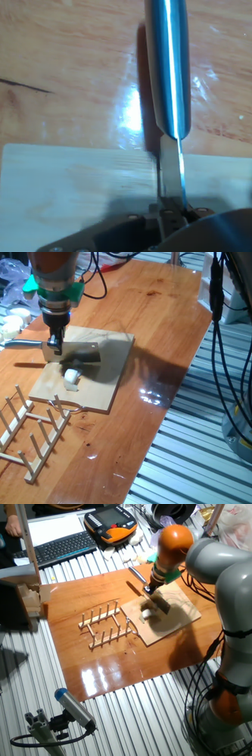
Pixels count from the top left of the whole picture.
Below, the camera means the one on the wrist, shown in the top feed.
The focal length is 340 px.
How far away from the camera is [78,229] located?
279 millimetres

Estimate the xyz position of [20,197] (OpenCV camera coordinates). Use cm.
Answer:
(-8.7, 6.0, 28.2)

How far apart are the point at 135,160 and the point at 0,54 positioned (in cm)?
15.9

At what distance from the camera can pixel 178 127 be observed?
178 mm

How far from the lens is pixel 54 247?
0.107m

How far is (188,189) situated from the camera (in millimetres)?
278

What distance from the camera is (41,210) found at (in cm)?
28.1

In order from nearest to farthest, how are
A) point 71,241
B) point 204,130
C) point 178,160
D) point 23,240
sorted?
1. point 71,241
2. point 178,160
3. point 23,240
4. point 204,130

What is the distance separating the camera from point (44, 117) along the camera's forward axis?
0.306 metres

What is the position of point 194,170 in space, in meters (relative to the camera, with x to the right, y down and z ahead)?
(0.056, 0.036, 0.282)

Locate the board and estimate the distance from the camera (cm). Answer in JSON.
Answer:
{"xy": [79, 193], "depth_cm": 28.2}

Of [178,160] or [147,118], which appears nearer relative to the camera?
[178,160]

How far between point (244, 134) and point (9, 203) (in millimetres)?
208

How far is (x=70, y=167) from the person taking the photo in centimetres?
28.4

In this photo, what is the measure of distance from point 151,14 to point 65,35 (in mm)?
153

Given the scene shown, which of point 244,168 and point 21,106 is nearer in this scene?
point 244,168

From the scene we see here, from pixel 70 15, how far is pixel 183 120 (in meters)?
0.186

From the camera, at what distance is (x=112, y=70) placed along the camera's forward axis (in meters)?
0.308
